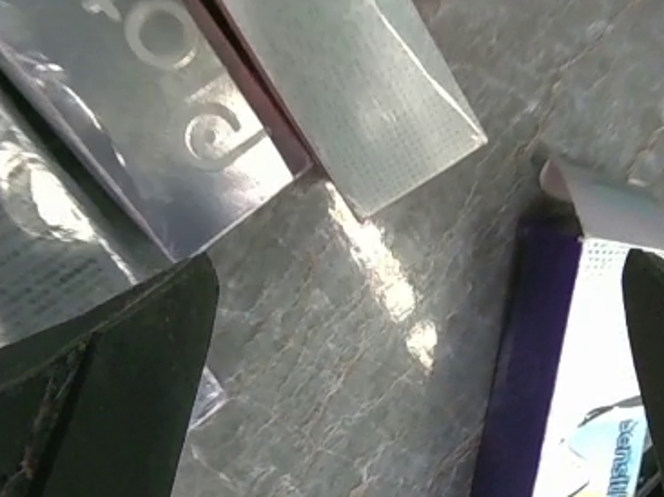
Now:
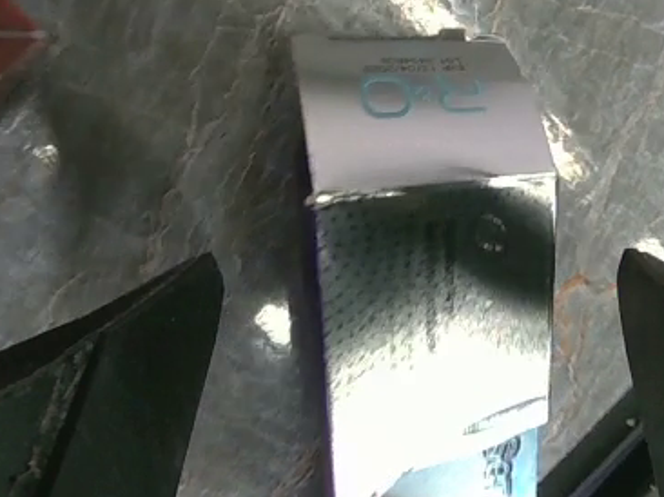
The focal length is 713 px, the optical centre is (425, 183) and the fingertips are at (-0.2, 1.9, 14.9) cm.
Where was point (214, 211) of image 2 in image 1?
[467, 250]
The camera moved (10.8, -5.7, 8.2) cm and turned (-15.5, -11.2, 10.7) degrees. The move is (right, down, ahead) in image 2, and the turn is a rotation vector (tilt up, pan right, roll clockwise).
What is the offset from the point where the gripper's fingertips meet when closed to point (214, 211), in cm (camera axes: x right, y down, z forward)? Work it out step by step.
Same point in image 1: (467, 250)
Lens distortion: small
With the camera's turn undone = (467, 250) rotated by (15.5, 11.2, -10.7) degrees = (606, 32)
Parallax in x = 606 - 214 = 392 px
Pixels from centre = 606 - 425 = 181 px
Depth = (focal length · move right - pixels from centre · move ahead) / parallax = (713 · 10.8 - 181 · 8.2) / 392 = (7700.4 - 1484.2) / 392 = 6216.2 / 392 = 15.9 cm
Right of the camera = (x - centre x) · depth / focal length = (214 - 425) · 15.9 / 713 = -4.7 cm
Down from the camera = (y - centre y) · depth / focal length = (211 - 183) · 15.9 / 713 = 0.6 cm
Offset = (right, down, depth) - fingertips = (-4.7, 0.6, 15.9) - (-0.2, 1.9, 14.9) = (-4.5, -1.3, 1.0) cm
Would closing now pinch that exact spot? no
